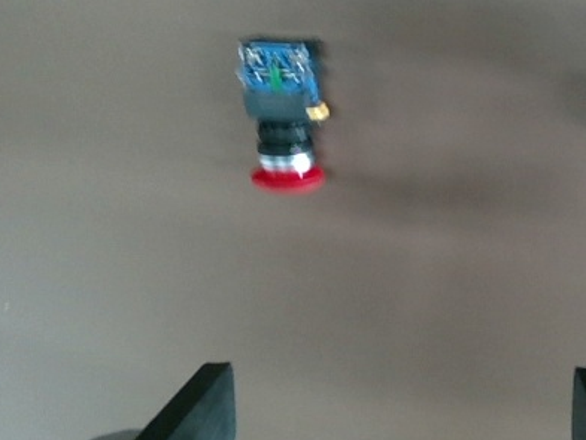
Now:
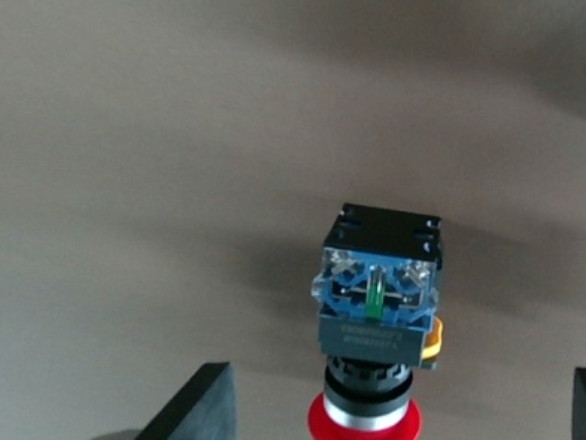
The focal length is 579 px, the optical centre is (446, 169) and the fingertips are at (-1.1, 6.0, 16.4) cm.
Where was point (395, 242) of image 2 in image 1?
[284, 43]
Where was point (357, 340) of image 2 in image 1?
[269, 107]
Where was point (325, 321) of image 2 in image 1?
[247, 96]
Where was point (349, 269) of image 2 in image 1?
[258, 60]
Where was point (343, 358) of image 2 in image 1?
[263, 121]
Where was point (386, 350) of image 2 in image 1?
[286, 111]
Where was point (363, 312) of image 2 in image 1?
[270, 88]
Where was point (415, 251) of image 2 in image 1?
[294, 42]
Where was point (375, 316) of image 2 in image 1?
[277, 90]
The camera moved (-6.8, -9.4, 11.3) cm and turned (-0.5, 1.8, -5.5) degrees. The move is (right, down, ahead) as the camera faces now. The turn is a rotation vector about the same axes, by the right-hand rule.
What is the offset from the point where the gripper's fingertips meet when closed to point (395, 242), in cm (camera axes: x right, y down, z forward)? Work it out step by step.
Same point in image 1: (284, 43)
Lens distortion: small
With the camera's turn undone = (284, 43) rotated by (0.5, -1.8, 5.5) degrees = (277, 21)
Shift in y = 21 − 242 = -221 px
Pixels from centre = 21 − 169 = -148 px
Depth = (focal length × move down − pixels from centre × move ahead) / shift = (579 × (-9.4) − (-148) × 11.3) / (-221) = (-5442.6 − (-1672.4)) / (-221) = -3770.2 / (-221) = 17.1 cm
Right of the camera = (x − centre x) × depth / focal length = (395 − 446) × 17.1 / 579 = -1.5 cm
Down from the camera = (y − centre y) × depth / focal length = (242 − 169) × 17.1 / 579 = 2.2 cm
Offset = (right, down, depth) − fingertips = (-1.5, 2.2, 17.1) − (-1.1, 6.0, 16.4) = (-0.4, -3.8, 0.7) cm
Would the fingertips close on that exact spot? no
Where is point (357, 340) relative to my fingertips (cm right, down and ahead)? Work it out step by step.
Same point in image 1: (269, 107)
Lens distortion: small
With the camera's turn undone = (269, 107) rotated by (0.5, -1.8, 5.5) degrees = (256, 83)
Shift in y = 83 − 340 = -257 px
Pixels from centre = 83 − 169 = -86 px
Depth = (focal length × move down − pixels from centre × move ahead) / shift = (579 × (-9.4) − (-86) × 11.3) / (-257) = (-5442.6 − (-971.8)) / (-257) = -4470.8 / (-257) = 17.4 cm
Right of the camera = (x − centre x) × depth / focal length = (357 − 446) × 17.4 / 579 = -2.7 cm
Down from the camera = (y − centre y) × depth / focal length = (340 − 169) × 17.4 / 579 = 5.1 cm
Offset = (right, down, depth) − fingertips = (-2.7, 5.1, 17.4) − (-1.1, 6.0, 16.4) = (-1.6, -0.9, 1.0) cm
Would the fingertips close on that exact spot? maybe
